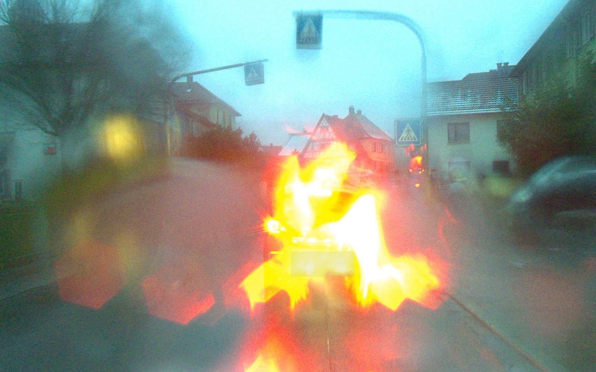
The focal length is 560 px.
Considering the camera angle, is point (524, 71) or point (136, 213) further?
point (524, 71)

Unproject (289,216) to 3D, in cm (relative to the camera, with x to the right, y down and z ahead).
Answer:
(-11, 37, 730)

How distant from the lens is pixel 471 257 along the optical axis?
1051cm

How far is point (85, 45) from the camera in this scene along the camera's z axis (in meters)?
17.0

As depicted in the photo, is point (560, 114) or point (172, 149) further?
point (172, 149)

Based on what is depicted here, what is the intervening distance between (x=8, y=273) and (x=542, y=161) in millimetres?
16122

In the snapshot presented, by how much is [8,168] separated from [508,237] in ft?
85.9

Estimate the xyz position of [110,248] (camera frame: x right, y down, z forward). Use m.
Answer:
(-4.17, 1.33, 12.60)

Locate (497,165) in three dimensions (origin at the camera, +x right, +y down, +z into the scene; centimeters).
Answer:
(1450, -138, 4028)

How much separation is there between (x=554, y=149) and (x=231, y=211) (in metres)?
15.3

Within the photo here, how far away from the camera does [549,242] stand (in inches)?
480

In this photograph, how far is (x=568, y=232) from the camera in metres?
11.9

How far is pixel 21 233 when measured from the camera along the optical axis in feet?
31.5

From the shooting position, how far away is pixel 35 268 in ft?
31.1

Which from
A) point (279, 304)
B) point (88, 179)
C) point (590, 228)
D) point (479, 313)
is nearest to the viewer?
point (479, 313)

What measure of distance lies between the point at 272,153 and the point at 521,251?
29555mm

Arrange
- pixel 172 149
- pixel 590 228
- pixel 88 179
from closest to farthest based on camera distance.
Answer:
pixel 590 228 < pixel 172 149 < pixel 88 179

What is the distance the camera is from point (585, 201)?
11.9 meters

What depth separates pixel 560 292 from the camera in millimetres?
7209

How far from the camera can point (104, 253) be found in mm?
12002

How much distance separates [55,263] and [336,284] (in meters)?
5.60

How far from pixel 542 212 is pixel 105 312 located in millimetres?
9243
